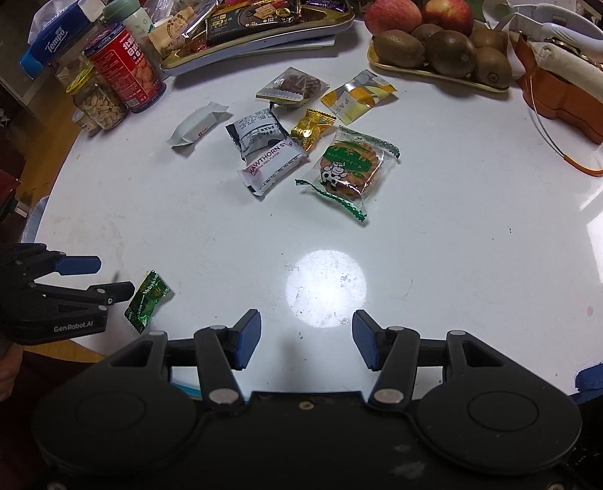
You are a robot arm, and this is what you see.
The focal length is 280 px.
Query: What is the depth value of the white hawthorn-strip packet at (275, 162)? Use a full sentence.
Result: In camera coordinates, the white hawthorn-strip packet at (275, 162) has a depth of 10.0 inches.
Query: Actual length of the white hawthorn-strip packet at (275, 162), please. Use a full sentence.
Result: The maximum extent of the white hawthorn-strip packet at (275, 162) is roughly 2.5 inches.
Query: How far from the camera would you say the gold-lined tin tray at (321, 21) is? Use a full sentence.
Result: The range from the camera to the gold-lined tin tray at (321, 21) is 11.0 inches.
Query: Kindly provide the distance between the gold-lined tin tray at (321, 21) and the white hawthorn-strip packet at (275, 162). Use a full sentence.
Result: The actual distance between the gold-lined tin tray at (321, 21) and the white hawthorn-strip packet at (275, 162) is close to 8.7 inches.
